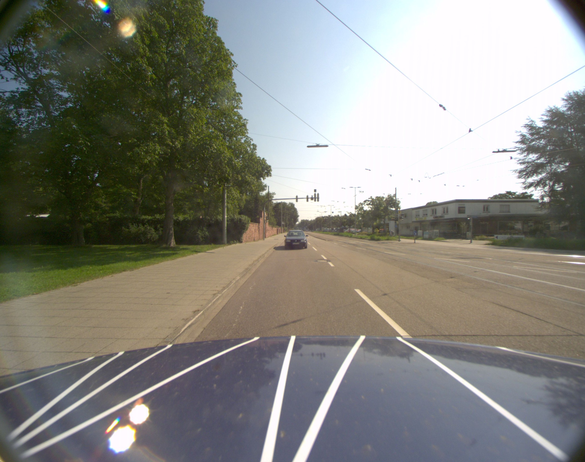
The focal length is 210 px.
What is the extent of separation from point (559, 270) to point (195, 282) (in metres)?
13.2

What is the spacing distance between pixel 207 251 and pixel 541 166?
40961 millimetres

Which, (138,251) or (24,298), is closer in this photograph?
(24,298)

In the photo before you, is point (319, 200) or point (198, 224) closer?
point (198, 224)

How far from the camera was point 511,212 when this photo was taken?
31.9 meters

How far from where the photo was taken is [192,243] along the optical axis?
1660 centimetres

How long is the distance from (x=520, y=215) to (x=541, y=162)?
31.4 ft

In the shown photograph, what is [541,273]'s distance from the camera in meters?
7.48

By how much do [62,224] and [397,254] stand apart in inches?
1044

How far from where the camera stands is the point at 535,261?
32.9ft

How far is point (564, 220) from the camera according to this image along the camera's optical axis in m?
27.4

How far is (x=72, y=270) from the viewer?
23.1 feet

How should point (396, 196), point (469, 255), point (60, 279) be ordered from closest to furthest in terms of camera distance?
point (60, 279) < point (469, 255) < point (396, 196)

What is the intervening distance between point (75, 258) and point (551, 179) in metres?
44.5

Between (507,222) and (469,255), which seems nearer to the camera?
(469,255)

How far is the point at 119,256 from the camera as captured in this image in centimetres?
1026

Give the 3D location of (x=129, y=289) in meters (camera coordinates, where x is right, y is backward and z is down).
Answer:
(-4.16, -5.20, 1.43)

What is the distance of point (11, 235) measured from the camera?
16.0 meters

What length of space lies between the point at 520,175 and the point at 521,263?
101 ft

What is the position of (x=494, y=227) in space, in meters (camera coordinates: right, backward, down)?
(32.83, -33.63, -0.87)

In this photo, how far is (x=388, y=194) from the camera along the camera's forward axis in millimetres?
50850

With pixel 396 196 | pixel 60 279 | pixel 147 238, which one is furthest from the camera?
pixel 396 196

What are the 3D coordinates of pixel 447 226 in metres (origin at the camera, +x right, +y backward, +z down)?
(32.44, -43.22, -1.43)
